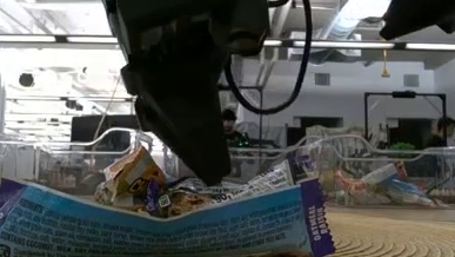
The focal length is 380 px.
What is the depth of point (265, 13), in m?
0.271
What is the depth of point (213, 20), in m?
0.264
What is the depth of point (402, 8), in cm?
32.1
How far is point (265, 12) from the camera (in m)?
0.272
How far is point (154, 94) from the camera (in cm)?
22.7
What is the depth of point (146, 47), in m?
0.250
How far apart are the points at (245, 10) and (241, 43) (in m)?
0.032
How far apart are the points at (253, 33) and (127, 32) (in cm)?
12.6
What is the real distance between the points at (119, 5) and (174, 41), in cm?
4.5
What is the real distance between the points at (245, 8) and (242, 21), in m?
0.010
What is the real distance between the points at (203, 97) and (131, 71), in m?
0.064
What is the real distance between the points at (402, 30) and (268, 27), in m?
0.155
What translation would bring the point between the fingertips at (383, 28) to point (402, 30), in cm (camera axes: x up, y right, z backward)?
0.1, 2.0, -0.7
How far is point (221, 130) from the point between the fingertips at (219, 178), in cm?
3.8
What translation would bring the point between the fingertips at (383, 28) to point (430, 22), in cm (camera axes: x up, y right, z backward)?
0.8, 4.7, -1.0
